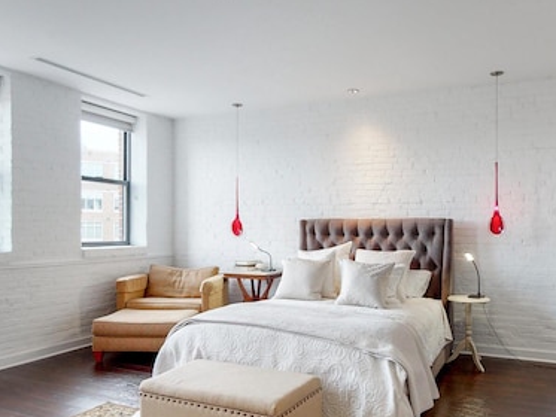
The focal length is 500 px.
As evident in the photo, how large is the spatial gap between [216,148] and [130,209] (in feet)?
4.35

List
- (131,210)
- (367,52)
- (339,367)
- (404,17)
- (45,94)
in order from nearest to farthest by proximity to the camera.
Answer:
(339,367)
(404,17)
(367,52)
(45,94)
(131,210)

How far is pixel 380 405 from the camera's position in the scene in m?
2.72

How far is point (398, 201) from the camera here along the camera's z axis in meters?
5.34

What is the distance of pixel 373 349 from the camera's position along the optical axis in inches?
112

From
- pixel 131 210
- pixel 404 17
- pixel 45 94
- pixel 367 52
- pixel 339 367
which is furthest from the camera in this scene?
pixel 131 210

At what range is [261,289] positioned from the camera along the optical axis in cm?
591

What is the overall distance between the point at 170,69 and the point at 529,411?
4.01 m

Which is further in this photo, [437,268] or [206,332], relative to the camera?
[437,268]

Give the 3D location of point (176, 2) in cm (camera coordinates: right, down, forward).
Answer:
(-64, -131, 325)

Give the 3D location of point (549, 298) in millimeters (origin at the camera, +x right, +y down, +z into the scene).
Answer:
(2577, 860, 4686)

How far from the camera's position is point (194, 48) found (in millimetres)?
4058

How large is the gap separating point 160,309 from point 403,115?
3.27 meters

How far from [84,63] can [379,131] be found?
9.88ft

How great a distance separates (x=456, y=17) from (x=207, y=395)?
9.55 feet

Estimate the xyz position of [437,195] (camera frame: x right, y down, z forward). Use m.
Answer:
(1.65, -0.13, 5.17)

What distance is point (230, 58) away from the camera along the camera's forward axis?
4313mm

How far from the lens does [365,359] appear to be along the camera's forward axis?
2843 mm

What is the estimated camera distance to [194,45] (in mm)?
3993

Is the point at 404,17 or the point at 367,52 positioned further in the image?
the point at 367,52

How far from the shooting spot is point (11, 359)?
4.51m

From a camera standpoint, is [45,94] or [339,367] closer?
[339,367]

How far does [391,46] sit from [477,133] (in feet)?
5.19
